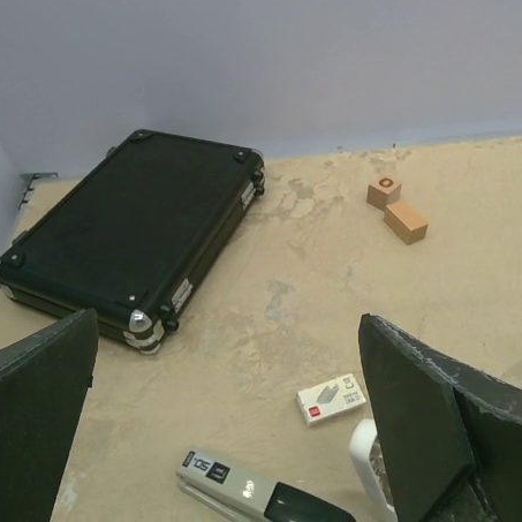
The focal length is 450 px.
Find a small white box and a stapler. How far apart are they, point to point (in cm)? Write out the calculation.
Small white box: at (335, 395), depth ~ 39.5 cm
Stapler: at (243, 496), depth ~ 31.9 cm
Gap across the image ~ 9.3 cm
Depth gap = 39.5 - 31.9 = 7.6 cm
Straight-line distance = sqrt(gap across the image**2 + depth gap**2) = sqrt(9.3**2 + 7.6**2) = 12.0 cm
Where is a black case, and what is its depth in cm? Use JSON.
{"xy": [123, 250], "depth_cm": 47.8}
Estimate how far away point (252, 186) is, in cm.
57.8
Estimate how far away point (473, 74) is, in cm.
62.9
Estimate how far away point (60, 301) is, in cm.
45.3
